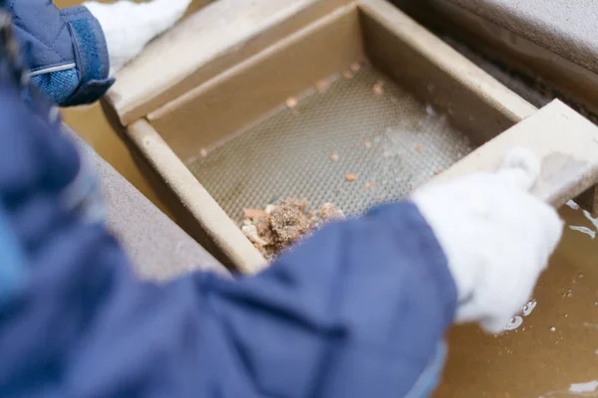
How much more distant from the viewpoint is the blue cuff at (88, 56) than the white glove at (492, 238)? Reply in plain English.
0.208m behind.
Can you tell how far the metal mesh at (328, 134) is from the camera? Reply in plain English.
Around 0.889m.
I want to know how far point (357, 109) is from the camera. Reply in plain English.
Close to 0.903m.
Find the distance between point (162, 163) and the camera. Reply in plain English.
It's about 0.782m away.
